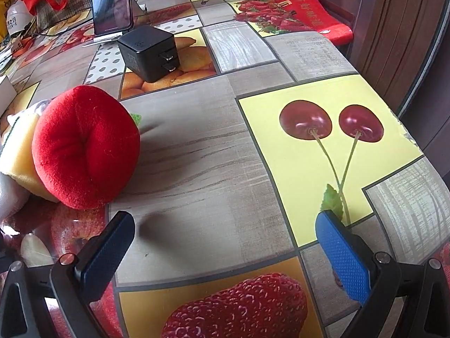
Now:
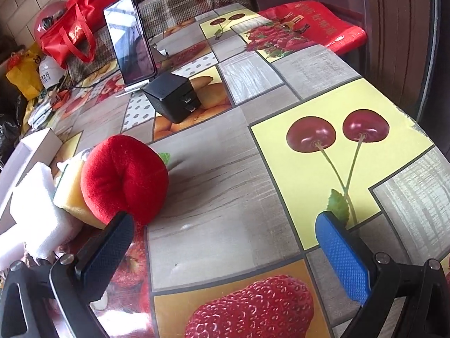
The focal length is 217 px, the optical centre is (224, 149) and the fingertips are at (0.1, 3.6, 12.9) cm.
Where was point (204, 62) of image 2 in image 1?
[186, 24]
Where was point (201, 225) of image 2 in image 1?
[179, 208]
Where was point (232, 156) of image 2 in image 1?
[216, 128]
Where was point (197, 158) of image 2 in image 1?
[174, 125]
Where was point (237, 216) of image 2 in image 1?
[222, 202]
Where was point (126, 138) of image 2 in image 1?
[96, 91]
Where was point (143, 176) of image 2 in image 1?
[113, 141]
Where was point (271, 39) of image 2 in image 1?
[263, 14]
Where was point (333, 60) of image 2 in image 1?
[331, 50]
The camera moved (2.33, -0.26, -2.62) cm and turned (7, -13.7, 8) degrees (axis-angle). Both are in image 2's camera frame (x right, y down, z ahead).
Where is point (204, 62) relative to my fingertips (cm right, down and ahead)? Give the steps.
Same point in image 1: (186, 24)
Lens distortion: too large to triangulate
Estimated depth: about 32.0 cm
Right of the camera: about -3.3 cm
Down from the camera: about -13.6 cm
From the fingertips = (right, down, depth) - fingertips = (-3.3, -13.6, 32.0) - (0.1, 3.6, 12.9) = (-3.4, -17.2, 19.1) cm
Is that point where the fingertips would close? no
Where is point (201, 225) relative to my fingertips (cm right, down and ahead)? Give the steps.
Same point in image 1: (179, 208)
Lens distortion: small
Without the rotation = (179, 208) rotated by (-7, 13.7, -8) degrees = (241, 239)
Disparity in x = 241 - 201 = 40 px
Pixels from centre = 241 - 224 = 17 px
Depth = (focal length * move right - pixels from centre * move ahead) / disparity = (217 * 2.33 - 17 * (-2.62)) / 40 = (505.61 - (-44.54)) / 40 = 550.15 / 40 = 13.8 cm
Right of the camera: about -1.6 cm
Down from the camera: about 5.0 cm
From the fingertips = (right, down, depth) - fingertips = (-1.6, 5.0, 13.8) - (0.1, 3.6, 12.9) = (-1.7, 1.4, 0.9) cm
Is that point where the fingertips would close? maybe
